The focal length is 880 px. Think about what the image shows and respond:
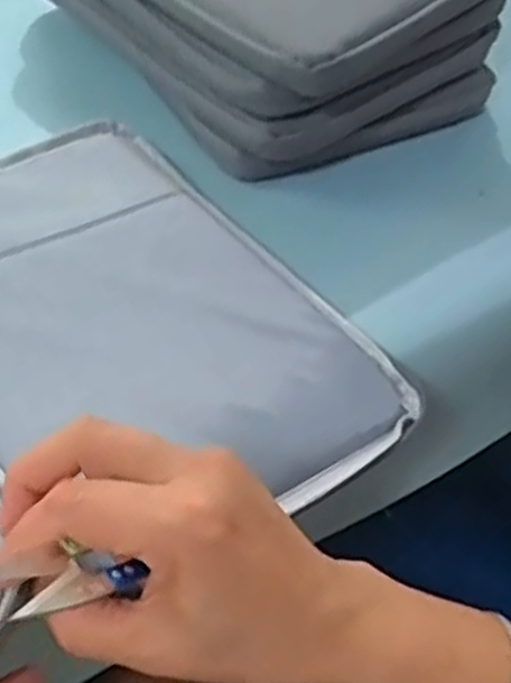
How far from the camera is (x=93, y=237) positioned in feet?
1.546

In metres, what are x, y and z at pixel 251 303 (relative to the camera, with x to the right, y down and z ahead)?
(-0.002, -0.020, 0.471)

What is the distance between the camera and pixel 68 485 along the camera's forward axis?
0.286 metres

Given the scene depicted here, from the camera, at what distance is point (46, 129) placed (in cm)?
57.8

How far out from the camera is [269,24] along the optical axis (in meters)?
0.505

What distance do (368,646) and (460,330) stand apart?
350mm

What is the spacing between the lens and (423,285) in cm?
62.0

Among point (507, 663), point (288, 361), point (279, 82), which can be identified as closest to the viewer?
point (507, 663)

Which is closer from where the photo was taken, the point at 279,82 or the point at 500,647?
the point at 500,647

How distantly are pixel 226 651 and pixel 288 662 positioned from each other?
0.91 inches

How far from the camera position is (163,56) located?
0.555 meters

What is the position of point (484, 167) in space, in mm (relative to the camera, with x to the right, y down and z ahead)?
(147, -112, 590)

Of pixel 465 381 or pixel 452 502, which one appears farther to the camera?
pixel 452 502

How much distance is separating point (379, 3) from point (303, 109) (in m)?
0.069

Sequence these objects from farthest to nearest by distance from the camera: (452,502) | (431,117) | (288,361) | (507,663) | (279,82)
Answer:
(452,502) → (431,117) → (279,82) → (288,361) → (507,663)

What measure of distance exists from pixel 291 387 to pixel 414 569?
758 millimetres

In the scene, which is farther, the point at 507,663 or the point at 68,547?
the point at 507,663

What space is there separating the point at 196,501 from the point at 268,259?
0.238 m

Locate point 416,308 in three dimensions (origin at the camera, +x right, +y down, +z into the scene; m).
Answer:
(0.112, -0.022, 0.631)

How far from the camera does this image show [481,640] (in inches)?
13.09

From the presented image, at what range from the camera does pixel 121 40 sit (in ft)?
1.913

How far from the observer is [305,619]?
0.982 ft

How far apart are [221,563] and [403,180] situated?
376 millimetres
